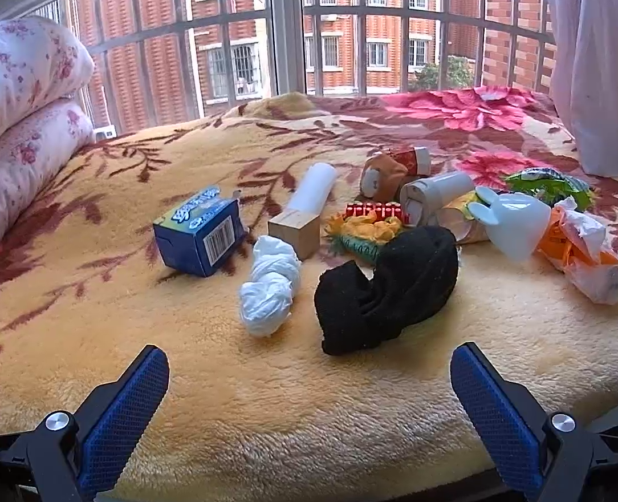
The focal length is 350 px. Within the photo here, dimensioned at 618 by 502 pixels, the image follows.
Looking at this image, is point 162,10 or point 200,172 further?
point 162,10

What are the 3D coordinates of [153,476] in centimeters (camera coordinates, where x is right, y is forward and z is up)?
(-8.8, 15.3, -12.7)

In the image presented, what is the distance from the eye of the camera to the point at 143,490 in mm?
152

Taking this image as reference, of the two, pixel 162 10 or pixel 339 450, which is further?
pixel 162 10

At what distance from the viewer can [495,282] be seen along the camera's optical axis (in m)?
0.253

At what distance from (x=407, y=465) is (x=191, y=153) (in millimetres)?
526

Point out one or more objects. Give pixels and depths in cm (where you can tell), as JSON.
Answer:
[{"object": "plush yellow blanket", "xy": [206, 396], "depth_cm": 18.2}, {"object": "wide curved window", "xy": [286, 13]}]

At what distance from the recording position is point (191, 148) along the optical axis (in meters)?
0.548

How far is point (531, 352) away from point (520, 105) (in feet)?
2.425

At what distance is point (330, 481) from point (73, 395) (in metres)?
0.165

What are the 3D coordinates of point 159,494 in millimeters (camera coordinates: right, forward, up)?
(-86, 153, -140)

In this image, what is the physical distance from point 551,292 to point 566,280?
0.031 m

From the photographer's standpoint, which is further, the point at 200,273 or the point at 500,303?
the point at 200,273

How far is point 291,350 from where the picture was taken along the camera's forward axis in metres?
0.210

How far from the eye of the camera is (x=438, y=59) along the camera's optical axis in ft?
2.539

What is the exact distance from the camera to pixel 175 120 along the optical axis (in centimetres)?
81.9

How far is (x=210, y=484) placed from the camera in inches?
6.13

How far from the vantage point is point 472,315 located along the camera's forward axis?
0.717 feet
